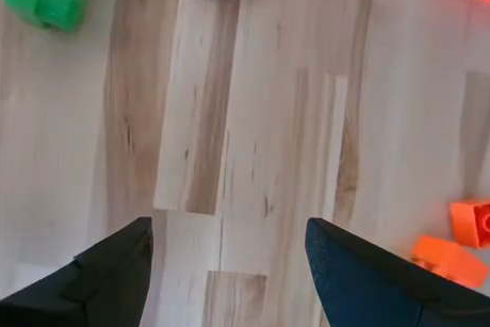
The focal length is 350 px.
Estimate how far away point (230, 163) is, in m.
0.250
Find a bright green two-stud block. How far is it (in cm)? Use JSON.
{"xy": [47, 1], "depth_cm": 21.4}
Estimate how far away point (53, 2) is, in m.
0.215
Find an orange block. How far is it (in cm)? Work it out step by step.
Position in the image: (483, 218)
Opposite edges: (481, 200), (485, 246)
Size in pixels = sqrt((485 - 481)^2 + (246 - 200)^2) = 46 px
True size: about 3.4 cm
Distance from the camera = focal length * true size / size in pixels = 350 * 3.4 / 46 = 25.9 cm
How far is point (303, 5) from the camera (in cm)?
25.4
